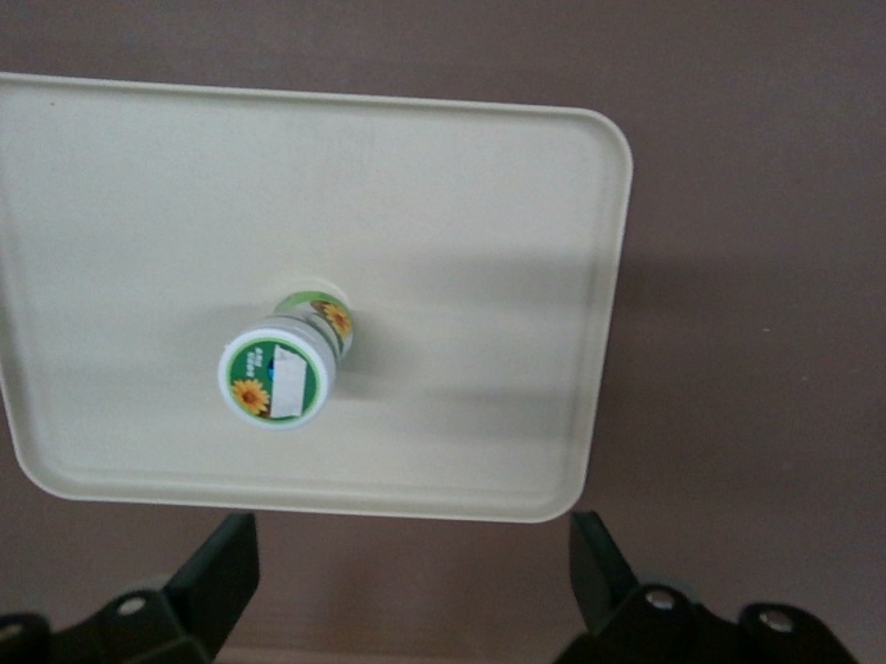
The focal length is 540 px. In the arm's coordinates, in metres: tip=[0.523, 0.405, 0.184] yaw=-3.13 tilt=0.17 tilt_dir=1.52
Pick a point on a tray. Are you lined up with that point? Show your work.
Tray: at (168, 210)
Going straight down, the gripper lands at: (437, 329)
Gap right in the image ≈ -0.157 m
Gap up in the image ≈ 0.077 m
Image right, in the arm's axes = (cos(yaw), sin(yaw)) = (cos(-3.13), sin(-3.13)) = (-1.000, -0.012)
Image up, in the arm's axes = (-sin(yaw), cos(yaw)) = (0.012, -1.000)
Move = gap right × image right + gap up × image up = -0.157 × (-1.000, -0.012) + 0.077 × (0.012, -1.000) = (0.158, -0.075) m
Target = tip + move = (0.523, 0.405) + (0.158, -0.075) = (0.681, 0.330) m
Distance to move = √(0.158² + (-0.075)²) = 0.175 m
Lined up (within 0.02 m)? 0.175 ≥ 0.02, so no
